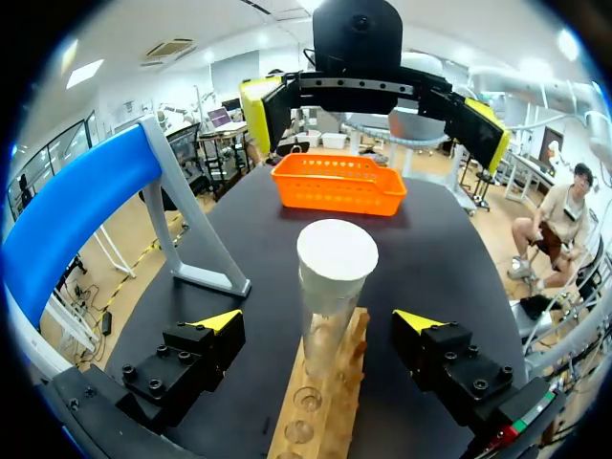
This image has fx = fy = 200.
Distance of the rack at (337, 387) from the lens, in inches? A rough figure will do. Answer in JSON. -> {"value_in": 7}
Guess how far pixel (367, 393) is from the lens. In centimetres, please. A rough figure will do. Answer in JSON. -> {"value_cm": 18}
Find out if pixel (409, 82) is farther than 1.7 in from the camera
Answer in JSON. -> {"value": true}
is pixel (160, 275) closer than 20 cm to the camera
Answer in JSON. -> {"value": false}
